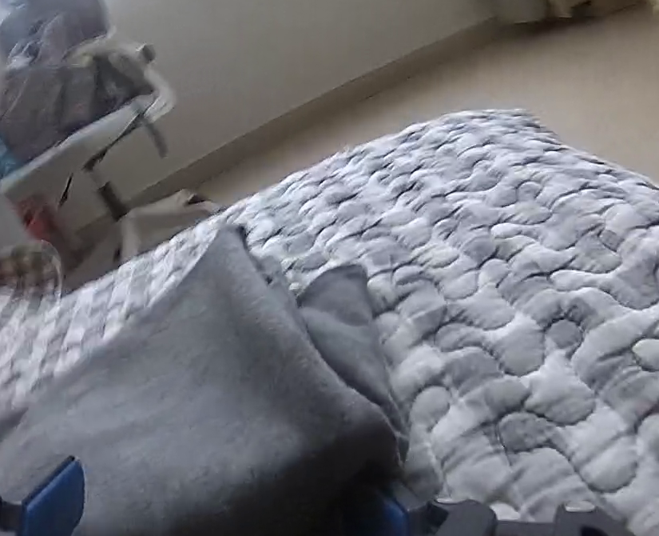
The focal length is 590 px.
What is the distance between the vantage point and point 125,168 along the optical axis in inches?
89.62

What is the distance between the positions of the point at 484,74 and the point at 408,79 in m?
0.445

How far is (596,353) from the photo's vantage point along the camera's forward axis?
163 millimetres

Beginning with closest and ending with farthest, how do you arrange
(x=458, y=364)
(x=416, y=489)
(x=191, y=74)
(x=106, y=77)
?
(x=416, y=489), (x=458, y=364), (x=106, y=77), (x=191, y=74)

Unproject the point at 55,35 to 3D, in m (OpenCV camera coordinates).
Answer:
(-0.809, -0.744, 1.606)

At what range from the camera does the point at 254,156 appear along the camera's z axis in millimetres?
2380

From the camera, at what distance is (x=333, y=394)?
0.452 feet

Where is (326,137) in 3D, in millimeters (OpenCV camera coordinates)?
(-2, -484, 2185)

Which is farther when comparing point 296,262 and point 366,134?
point 366,134

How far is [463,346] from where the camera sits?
194mm

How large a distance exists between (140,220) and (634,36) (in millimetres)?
1696

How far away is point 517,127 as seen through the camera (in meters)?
0.373

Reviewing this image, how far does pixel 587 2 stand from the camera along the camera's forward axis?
6.477ft

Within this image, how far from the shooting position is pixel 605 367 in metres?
0.156

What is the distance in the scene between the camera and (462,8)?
227.1 centimetres

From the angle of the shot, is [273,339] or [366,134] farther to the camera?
[366,134]

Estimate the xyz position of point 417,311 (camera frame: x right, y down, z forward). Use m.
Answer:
(0.033, 0.016, 0.222)

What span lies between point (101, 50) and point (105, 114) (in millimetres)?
213

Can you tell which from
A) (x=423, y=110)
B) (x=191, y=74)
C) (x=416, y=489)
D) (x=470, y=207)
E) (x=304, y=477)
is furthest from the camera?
(x=191, y=74)

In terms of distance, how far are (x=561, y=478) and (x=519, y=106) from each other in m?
1.605

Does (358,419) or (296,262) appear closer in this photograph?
(358,419)

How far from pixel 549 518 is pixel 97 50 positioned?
177.9 cm

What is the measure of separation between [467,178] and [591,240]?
0.108 metres
